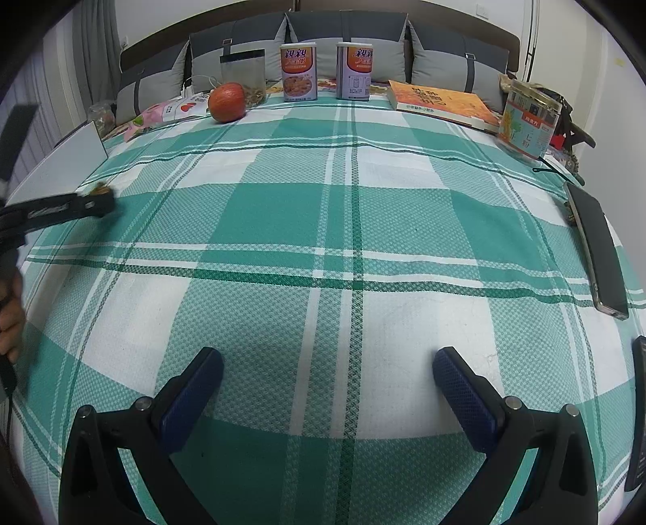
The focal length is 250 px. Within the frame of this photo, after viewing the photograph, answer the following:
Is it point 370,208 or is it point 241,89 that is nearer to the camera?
point 370,208

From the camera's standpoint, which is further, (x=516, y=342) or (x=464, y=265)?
(x=464, y=265)

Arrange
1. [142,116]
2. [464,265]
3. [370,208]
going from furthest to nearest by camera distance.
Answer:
[142,116] > [370,208] > [464,265]

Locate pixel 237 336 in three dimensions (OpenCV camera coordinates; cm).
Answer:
(-4.4, 2.9, 11.6)

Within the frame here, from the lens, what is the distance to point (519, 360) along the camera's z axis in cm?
10.1

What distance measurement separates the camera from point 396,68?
846mm

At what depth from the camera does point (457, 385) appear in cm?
8.0

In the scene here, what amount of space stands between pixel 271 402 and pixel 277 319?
0.04m

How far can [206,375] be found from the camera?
0.288 feet

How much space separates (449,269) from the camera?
13.8cm

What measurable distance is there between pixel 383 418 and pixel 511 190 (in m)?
0.26

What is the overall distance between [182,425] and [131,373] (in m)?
0.07

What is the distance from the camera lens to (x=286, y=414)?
0.09 metres

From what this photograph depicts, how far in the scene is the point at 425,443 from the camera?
0.08 meters

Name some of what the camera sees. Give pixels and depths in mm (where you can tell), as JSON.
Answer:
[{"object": "white board", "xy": [61, 165]}, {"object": "orange book", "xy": [441, 104], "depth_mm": 324}, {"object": "printed tin", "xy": [528, 121]}]

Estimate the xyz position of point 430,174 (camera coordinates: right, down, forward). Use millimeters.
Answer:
(97, -96, 203)

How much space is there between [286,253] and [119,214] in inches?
7.94

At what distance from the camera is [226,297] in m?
0.13
